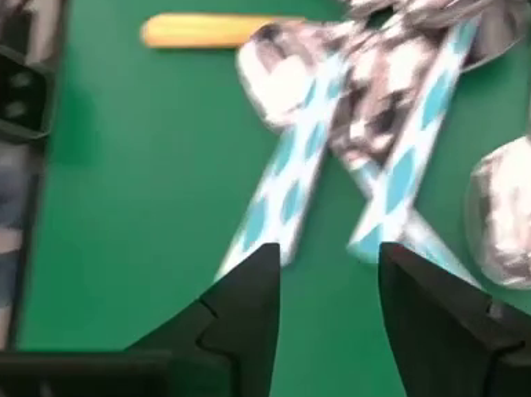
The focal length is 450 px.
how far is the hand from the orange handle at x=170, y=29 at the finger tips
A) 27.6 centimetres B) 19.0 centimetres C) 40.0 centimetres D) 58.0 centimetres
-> B) 19.0 centimetres
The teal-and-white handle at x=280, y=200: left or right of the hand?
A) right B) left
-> B) left
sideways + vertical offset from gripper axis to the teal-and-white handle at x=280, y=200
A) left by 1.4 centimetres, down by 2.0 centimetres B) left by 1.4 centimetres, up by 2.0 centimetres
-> A) left by 1.4 centimetres, down by 2.0 centimetres
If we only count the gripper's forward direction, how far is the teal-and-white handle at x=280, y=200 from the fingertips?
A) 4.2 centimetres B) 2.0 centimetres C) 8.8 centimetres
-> C) 8.8 centimetres
